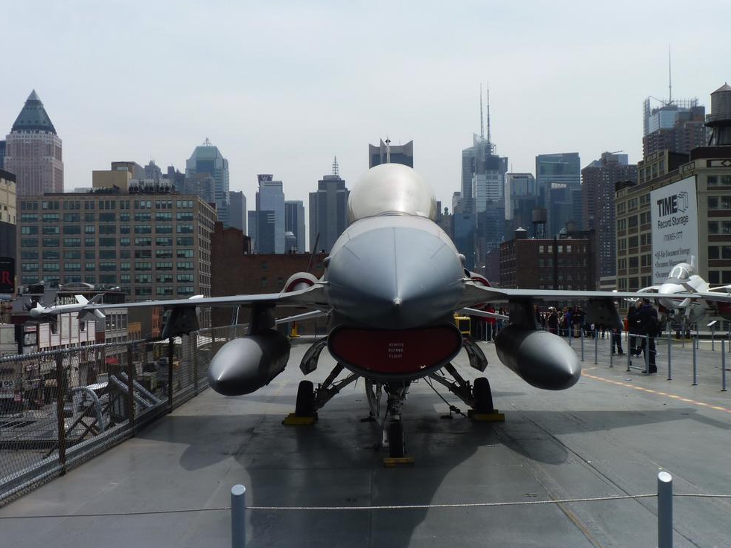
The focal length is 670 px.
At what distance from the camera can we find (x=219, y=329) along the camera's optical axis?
694 inches

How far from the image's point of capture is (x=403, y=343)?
6828mm

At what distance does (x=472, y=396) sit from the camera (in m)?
11.3

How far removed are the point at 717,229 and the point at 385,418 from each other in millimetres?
72344

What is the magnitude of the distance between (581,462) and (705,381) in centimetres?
982

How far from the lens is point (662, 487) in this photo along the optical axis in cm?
328

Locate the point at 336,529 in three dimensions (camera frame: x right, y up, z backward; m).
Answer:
(-0.25, -2.27, -5.88)

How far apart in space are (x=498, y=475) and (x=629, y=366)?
1278 centimetres

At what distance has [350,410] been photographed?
1309 cm

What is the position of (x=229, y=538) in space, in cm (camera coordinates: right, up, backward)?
(-118, -231, -581)

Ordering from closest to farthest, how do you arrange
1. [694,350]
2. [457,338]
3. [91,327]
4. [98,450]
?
[457,338] < [98,450] < [694,350] < [91,327]

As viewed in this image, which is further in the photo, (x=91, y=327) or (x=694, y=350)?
(x=91, y=327)

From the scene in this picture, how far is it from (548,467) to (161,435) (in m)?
6.06

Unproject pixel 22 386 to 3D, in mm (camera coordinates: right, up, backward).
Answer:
(-3940, -1300, -7865)

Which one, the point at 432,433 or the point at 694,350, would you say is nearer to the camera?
the point at 432,433

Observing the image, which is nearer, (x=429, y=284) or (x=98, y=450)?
(x=429, y=284)

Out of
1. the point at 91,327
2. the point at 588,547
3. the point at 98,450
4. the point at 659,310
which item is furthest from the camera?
the point at 91,327

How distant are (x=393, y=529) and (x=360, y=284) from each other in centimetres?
219

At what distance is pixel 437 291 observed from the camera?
5.75 metres

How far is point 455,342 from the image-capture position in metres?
7.07

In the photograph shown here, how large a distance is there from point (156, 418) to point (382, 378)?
6.57 m

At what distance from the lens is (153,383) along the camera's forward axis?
12.8m

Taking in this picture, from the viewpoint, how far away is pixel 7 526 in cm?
623
